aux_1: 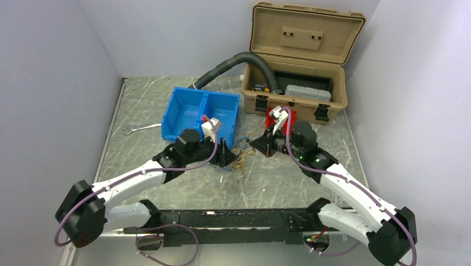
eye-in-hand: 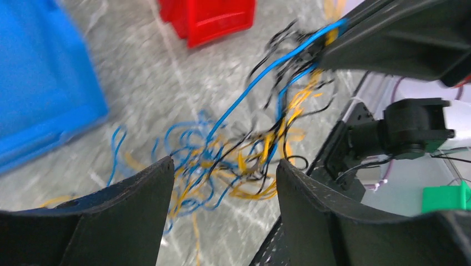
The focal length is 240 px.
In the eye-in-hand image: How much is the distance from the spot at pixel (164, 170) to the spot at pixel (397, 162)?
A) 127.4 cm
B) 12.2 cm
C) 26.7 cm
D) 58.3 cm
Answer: D
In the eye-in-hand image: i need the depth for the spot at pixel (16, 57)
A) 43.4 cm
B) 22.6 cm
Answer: B
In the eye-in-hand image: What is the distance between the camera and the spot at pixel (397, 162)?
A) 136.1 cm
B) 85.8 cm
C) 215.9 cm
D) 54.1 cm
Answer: D
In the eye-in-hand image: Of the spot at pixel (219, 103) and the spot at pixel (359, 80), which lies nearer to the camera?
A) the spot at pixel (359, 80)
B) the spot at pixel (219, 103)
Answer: B
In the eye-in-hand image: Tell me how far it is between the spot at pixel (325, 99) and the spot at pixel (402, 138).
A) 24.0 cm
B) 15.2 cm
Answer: B
